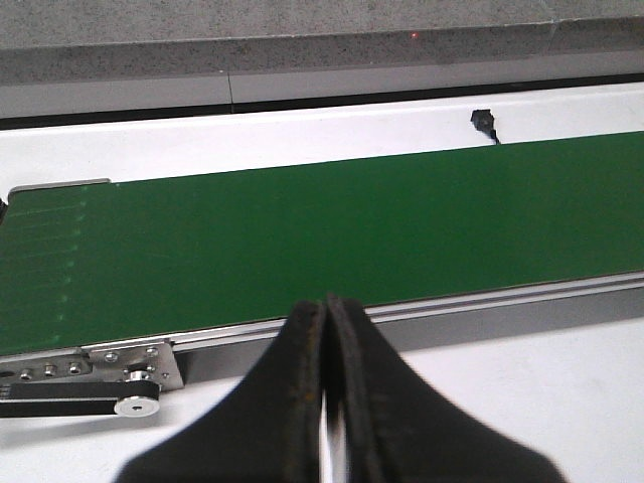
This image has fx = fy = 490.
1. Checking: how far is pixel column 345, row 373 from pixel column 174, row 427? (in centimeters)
30.6 centimeters.
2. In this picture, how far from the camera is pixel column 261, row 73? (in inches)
22.0 inches.
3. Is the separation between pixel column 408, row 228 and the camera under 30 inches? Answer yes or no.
Yes.
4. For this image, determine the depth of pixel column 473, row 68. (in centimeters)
59.9 centimeters.
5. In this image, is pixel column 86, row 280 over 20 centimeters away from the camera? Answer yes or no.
Yes.
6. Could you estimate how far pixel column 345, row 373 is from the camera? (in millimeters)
83 millimeters.
